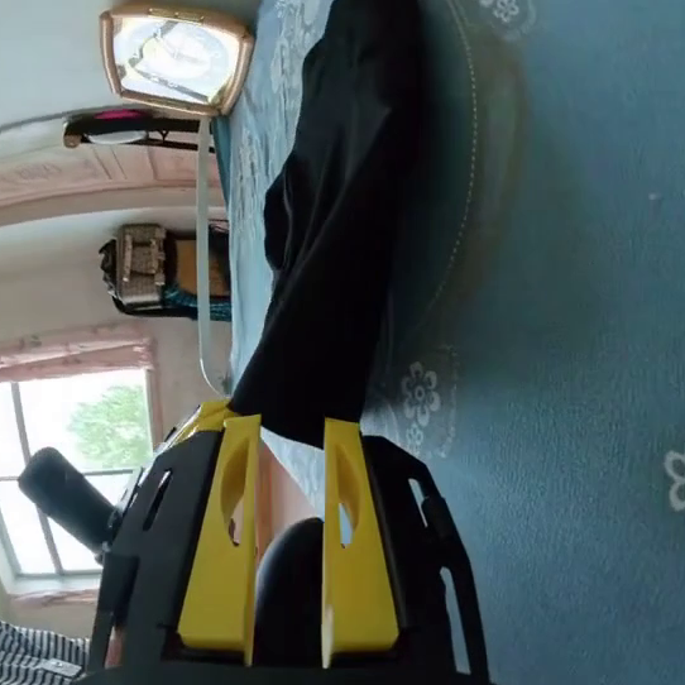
Question: What distance is pixel column 63, row 207 from the camera at? A rough figure will do.
Answer: around 2.6m

Question: Pixel column 23, row 216 closer than pixel column 153, row 248? Return a boolean.
Answer: true

Question: depth from camera for pixel column 84, row 199
A rough figure will do.
Answer: around 2.6m

Question: So is pixel column 23, row 333 further from the camera than 2m, would you say? Return a boolean.
Answer: true

